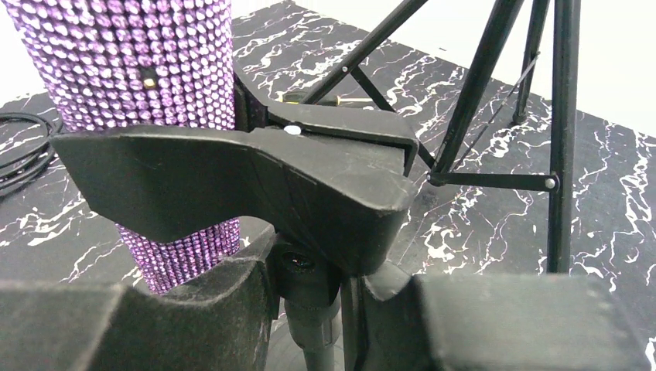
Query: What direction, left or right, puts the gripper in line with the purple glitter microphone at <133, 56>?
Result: Relative to the gripper, the purple glitter microphone at <133, 56> is on the left.
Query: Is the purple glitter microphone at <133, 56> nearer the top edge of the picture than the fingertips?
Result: Yes.
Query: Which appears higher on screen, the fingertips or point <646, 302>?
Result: The fingertips are higher in the picture.
